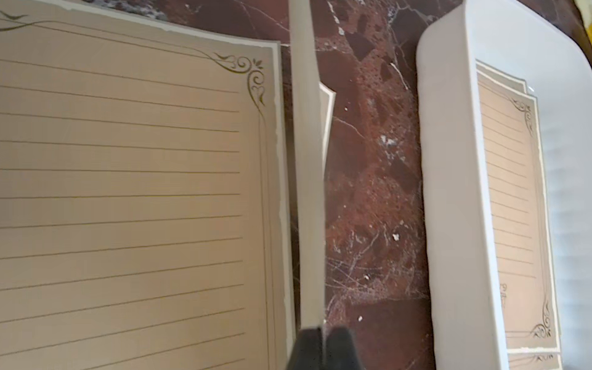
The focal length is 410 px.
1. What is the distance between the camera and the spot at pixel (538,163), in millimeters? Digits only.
455
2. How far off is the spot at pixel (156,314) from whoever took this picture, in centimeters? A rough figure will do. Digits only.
22
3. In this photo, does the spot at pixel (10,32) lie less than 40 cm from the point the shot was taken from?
Yes.
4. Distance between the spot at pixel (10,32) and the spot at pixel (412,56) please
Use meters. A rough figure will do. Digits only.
0.30
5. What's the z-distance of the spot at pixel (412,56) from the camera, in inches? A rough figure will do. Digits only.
14
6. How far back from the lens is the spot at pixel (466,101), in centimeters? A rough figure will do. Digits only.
29
